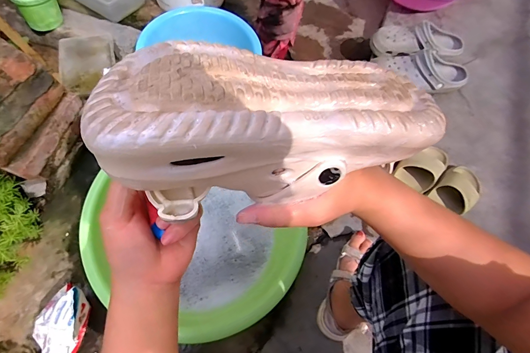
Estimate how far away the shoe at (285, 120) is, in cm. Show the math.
Edge pixels: (89, 149), (426, 94)
Real size parallel to the image plane ≈ 23.7 cm
Size in pixels = sqrt((426 - 89)^2 + (149 - 94)^2) = 341 px
Focal length ≈ 310 px
Depth = focal length * real size / size in pixels = 310 * 23.7 / 341 = 21.5 cm
